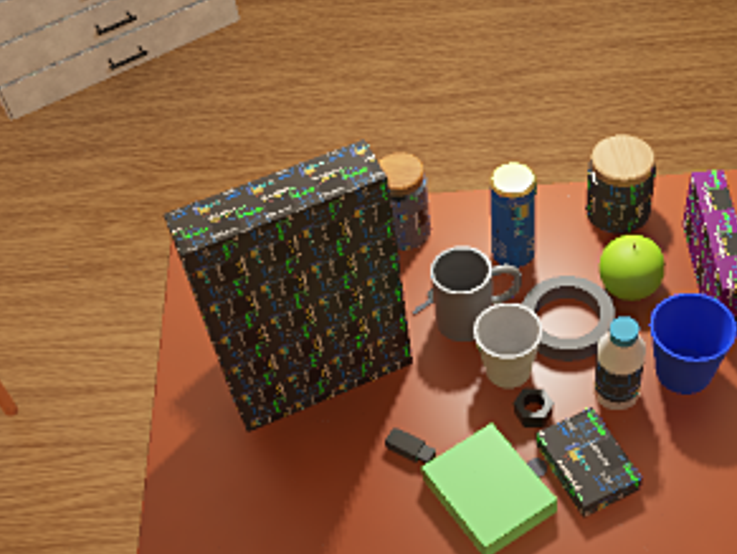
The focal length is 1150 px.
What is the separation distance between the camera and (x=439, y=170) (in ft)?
8.72

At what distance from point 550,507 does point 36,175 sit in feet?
6.37

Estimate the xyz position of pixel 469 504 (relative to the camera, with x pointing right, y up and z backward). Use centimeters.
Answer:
(10.4, -23.4, -117.0)

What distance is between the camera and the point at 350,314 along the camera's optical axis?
1210mm

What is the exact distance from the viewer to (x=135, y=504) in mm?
2192

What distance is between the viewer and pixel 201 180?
271.4cm

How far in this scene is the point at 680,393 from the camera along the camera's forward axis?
125.7 cm

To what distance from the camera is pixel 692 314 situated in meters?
1.25

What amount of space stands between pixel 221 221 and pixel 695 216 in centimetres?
58.1

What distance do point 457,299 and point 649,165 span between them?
0.29 meters

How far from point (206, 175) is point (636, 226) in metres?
1.51

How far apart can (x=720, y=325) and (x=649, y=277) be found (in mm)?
103

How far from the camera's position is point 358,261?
1153 millimetres

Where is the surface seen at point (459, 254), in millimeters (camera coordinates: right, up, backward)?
(104, 26, -1312)

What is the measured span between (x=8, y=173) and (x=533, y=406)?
1.88 meters

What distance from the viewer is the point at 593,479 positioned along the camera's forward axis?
1175 millimetres

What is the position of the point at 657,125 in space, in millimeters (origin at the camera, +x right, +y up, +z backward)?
(674, 355, -2676)

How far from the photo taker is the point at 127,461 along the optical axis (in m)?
2.25
